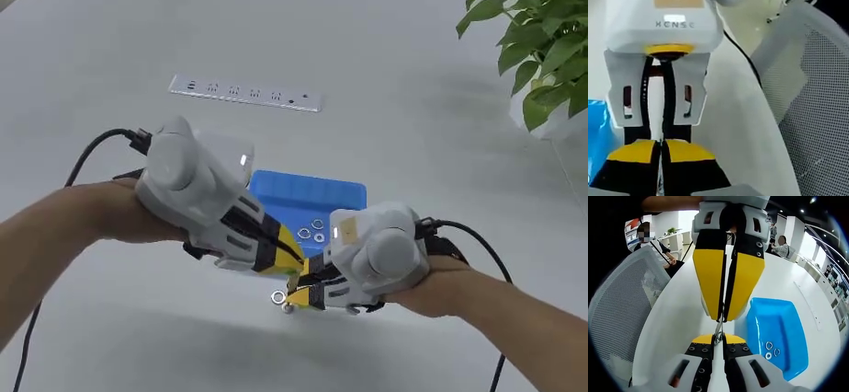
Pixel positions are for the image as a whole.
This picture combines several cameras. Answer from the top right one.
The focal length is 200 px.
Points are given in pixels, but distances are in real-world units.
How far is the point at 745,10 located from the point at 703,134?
2597mm

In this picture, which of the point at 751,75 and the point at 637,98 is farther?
the point at 751,75

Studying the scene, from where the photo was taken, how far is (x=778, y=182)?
24.3cm

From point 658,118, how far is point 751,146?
0.137 m

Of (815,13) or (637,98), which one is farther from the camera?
(815,13)

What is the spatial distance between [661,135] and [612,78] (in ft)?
0.430

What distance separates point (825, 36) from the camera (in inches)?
11.29

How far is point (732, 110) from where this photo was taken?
0.308 metres

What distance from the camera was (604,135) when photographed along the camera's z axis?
0.612 ft

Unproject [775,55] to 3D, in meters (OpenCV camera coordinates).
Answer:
(0.115, -0.076, 0.370)

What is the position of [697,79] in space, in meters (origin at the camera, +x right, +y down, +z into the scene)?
(-0.017, -0.015, 0.162)

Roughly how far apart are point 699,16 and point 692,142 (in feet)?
0.643

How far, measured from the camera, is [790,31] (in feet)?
1.111

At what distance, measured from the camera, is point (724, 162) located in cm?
24.8

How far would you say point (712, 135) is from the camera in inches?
10.68

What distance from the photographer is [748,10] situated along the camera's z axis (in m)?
2.537

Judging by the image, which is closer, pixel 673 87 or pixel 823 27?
pixel 673 87
